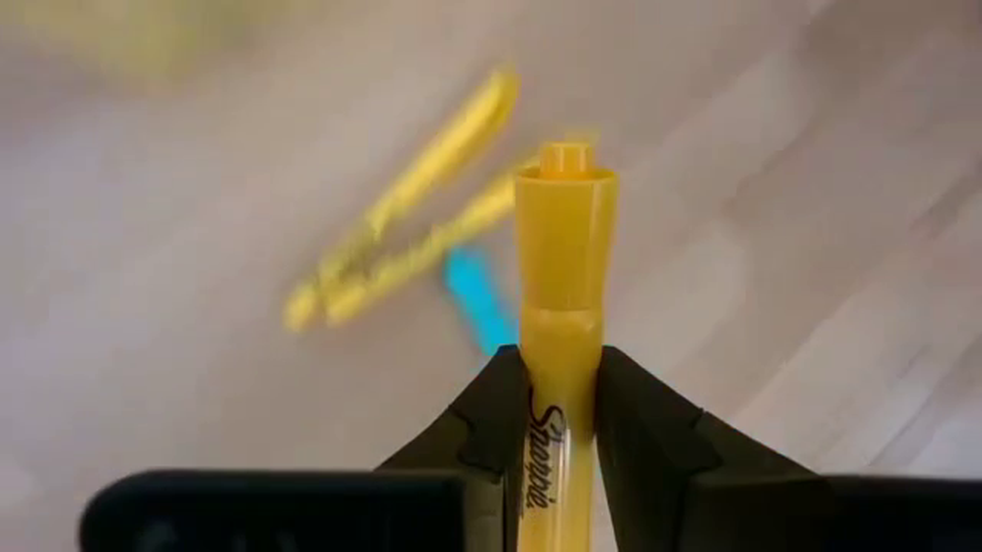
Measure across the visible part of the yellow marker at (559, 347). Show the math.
Real size ≈ 1.5 cm
Edges: (520, 347), (600, 347)
Size in the image = 600 - 520 = 80 px
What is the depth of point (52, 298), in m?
0.170
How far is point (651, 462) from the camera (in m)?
0.062
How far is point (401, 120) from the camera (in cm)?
20.7
